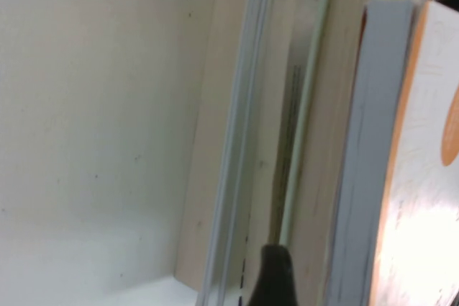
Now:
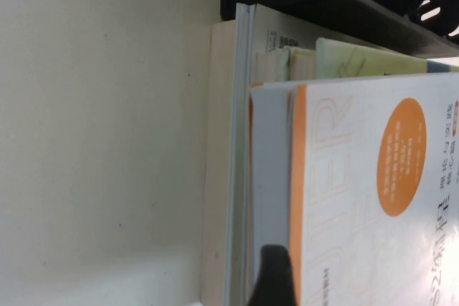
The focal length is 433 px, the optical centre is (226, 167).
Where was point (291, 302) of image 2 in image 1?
on the gripper
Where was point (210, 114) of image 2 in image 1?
[208, 65]
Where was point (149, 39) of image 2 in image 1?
out of view
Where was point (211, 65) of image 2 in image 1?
[215, 8]
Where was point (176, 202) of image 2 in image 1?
[160, 160]
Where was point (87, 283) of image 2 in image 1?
[48, 240]
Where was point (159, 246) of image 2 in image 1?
[136, 208]
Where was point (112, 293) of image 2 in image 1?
[77, 256]
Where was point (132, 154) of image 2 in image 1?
[117, 94]
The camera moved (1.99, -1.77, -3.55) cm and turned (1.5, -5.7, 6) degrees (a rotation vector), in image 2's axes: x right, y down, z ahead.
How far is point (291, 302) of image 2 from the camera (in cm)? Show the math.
Same point in image 1: it moves with the camera, so can't triangulate
Estimated depth: about 8.3 cm
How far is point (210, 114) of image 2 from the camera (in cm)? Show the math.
Same point in image 1: (208, 65)
Lens distortion: small
With the camera's turn undone = (208, 65) rotated by (-1.5, 5.7, -6) degrees = (241, 77)
Shift in y = 77 - 114 = -37 px
Pixels from centre = 77 - 167 = -90 px
Depth = (focal length * move down - pixels from centre * move ahead) / shift = (433 * (-1.77) - (-90) * (-3.55)) / (-37) = (-766.41 - 319.5) / (-37) = -1085.91 / (-37) = 29.3 cm
